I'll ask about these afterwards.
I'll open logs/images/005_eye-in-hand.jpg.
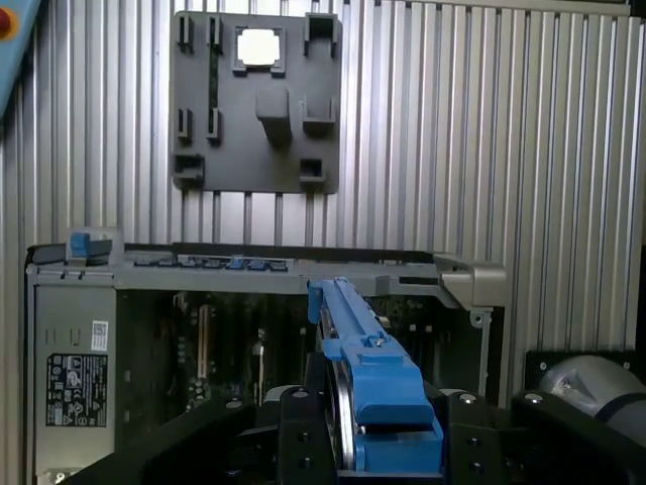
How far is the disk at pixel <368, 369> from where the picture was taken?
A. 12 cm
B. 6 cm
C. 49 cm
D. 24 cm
A.

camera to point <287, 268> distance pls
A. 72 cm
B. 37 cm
B.

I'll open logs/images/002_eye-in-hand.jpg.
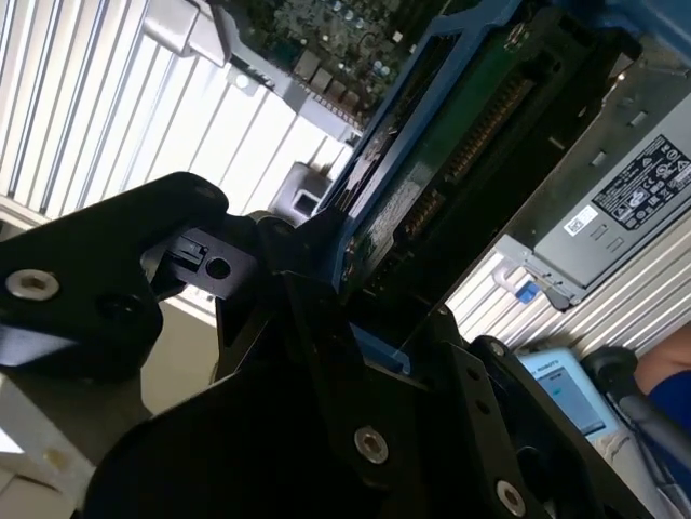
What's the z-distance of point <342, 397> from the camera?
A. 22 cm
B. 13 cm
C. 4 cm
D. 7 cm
D.

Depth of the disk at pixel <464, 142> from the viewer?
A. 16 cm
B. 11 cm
B.

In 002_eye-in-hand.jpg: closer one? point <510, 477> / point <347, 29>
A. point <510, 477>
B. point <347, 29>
A.

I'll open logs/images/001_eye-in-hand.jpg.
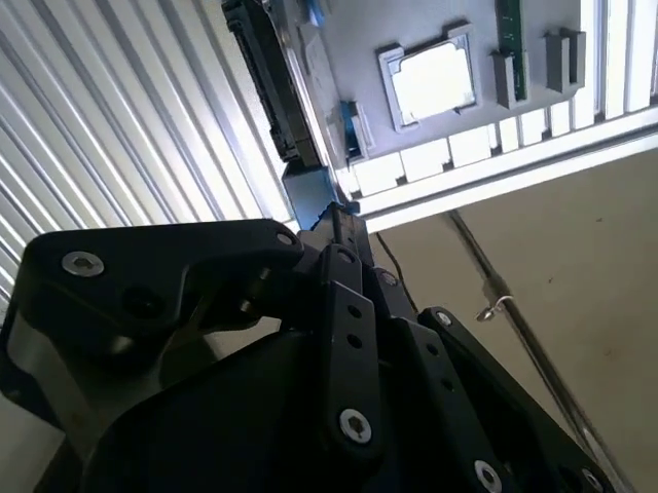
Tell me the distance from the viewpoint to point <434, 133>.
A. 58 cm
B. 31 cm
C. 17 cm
B.

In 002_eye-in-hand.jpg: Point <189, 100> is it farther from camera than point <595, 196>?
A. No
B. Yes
B.

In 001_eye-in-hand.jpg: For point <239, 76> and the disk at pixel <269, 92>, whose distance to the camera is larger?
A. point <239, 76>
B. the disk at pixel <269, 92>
A.

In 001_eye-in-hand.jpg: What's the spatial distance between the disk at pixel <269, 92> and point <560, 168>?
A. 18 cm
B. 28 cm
B.

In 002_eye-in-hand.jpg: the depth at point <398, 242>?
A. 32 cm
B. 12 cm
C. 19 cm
B.

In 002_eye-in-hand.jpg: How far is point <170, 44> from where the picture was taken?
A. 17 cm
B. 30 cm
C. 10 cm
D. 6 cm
B.

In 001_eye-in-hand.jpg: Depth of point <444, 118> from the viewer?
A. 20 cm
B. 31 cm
B.

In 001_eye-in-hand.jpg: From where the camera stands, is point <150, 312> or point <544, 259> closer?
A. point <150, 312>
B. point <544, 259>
A.

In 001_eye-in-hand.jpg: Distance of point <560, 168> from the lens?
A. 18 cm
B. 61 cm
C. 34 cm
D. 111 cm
C.

